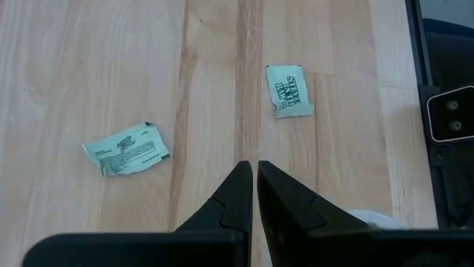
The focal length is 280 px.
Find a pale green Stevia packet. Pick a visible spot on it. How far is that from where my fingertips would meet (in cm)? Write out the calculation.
Where the fingertips would meet: at (252, 169), depth ≈ 11.0 cm
Pale green Stevia packet: at (285, 75), depth ≈ 24.3 cm
Ahead = object depth - fingertip depth = 24.3 - 11.0 = 13.3 cm
Right of the fingertips ≈ 4.1 cm
Down from the fingertips ≈ -5.9 cm
Distance = √(ahead² + right² + down²) = √(13.3² + 4.1² + (-5.9)²) = 15.1 cm
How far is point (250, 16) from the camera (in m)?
0.25
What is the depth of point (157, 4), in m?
0.24
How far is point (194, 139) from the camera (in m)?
0.22
